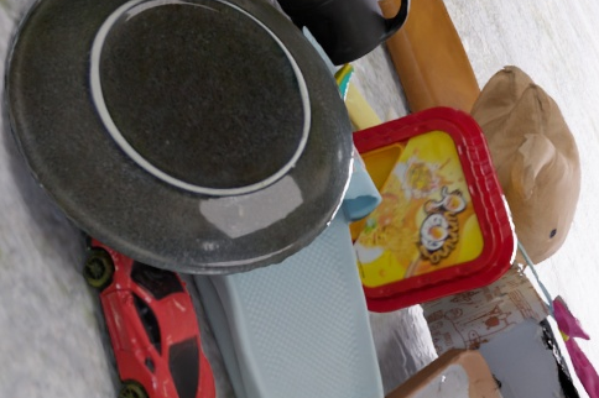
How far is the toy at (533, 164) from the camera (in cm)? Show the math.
Edges: (499, 70), (564, 244)
Real size ≈ 13.8 cm
Size in pixels = √((564 - 499)² + (244 - 70)²) = 186 px
Focal length ≈ 1140 px
Depth = focal length · real size / size in pixels = 1140 · 13.8 / 186 = 84.6 cm
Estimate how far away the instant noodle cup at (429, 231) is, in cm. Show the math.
Edges: (399, 117), (449, 295)
Real size ≈ 12.3 cm
Size in pixels = √((449 - 399)² + (295 - 117)²) = 185 px
Depth = focal length · real size / size in pixels = 1140 · 12.3 / 185 = 75.8 cm
